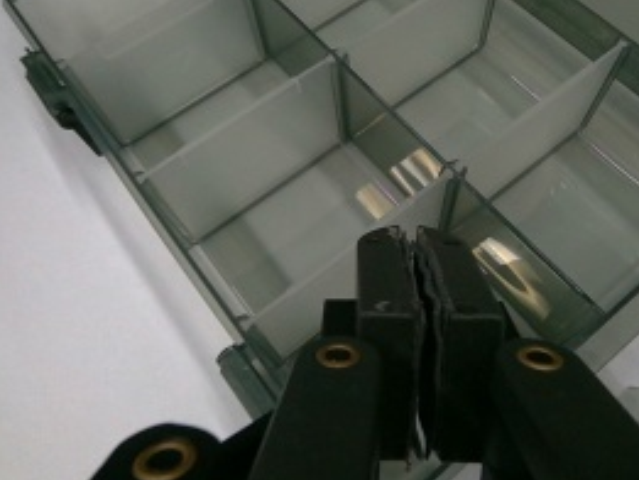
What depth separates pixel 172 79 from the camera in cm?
18.1

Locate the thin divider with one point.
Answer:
(412, 221)

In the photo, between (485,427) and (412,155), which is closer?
(485,427)

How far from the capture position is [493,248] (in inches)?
5.63

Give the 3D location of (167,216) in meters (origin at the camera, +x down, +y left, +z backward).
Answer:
(-0.006, 0.037, -0.134)

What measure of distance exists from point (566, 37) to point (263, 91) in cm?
10.2

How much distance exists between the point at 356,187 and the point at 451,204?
42 mm

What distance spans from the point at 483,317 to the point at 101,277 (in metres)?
0.138

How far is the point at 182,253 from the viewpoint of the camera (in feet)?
0.421

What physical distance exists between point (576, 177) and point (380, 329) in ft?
0.406

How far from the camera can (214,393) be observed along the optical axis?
0.155 meters

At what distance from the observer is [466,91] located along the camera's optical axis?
0.184m

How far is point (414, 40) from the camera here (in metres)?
0.163

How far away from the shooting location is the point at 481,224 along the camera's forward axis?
0.133 meters

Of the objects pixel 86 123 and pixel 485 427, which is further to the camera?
pixel 86 123

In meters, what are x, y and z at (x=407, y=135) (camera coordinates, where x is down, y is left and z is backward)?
(-0.027, -0.023, -0.138)

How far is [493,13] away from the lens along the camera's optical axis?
0.192 metres

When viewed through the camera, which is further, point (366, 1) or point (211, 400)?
point (366, 1)
